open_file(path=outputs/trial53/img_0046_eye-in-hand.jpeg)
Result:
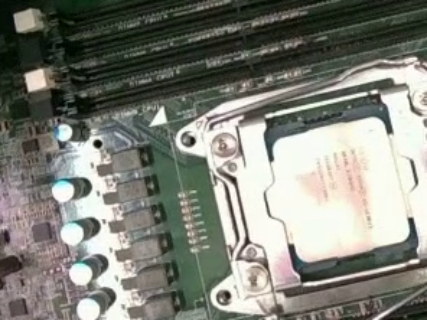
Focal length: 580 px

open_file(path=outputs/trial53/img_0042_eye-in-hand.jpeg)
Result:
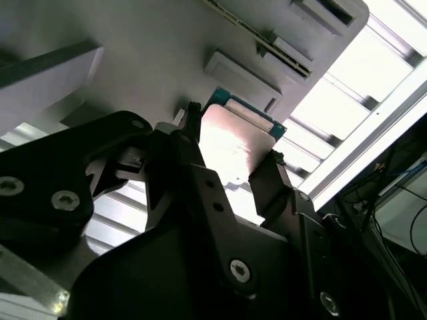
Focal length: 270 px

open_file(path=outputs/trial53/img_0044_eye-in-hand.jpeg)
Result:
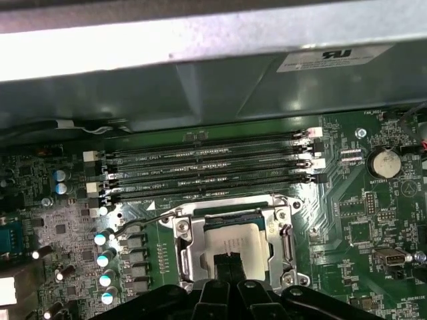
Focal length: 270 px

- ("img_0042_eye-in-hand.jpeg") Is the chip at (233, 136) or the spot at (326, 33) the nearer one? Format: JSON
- {"result": "chip at (233, 136)"}
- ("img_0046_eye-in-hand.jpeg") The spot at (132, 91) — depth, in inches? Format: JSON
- {"result_in": 8.0}
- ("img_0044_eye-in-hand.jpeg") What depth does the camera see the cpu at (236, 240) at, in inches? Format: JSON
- {"result_in": 7.1}
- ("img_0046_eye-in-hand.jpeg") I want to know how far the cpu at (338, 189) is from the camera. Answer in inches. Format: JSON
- {"result_in": 7.4}
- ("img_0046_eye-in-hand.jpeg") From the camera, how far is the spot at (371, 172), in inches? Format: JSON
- {"result_in": 7.3}
